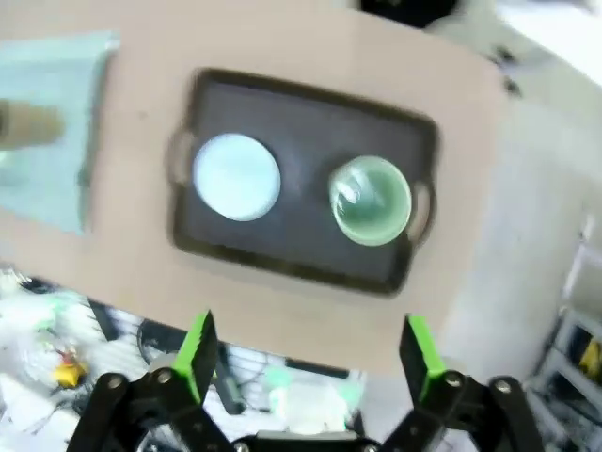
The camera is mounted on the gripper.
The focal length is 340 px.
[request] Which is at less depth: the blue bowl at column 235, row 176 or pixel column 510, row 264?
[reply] That's the blue bowl at column 235, row 176.
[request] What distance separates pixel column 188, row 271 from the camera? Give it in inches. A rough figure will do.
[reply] The depth is 22 in.
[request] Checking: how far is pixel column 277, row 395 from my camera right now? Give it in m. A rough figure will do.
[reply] Somewhere near 0.75 m.
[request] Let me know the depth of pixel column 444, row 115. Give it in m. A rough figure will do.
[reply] I'd say 0.50 m.
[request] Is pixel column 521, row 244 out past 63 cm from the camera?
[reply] yep
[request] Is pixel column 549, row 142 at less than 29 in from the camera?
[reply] nope
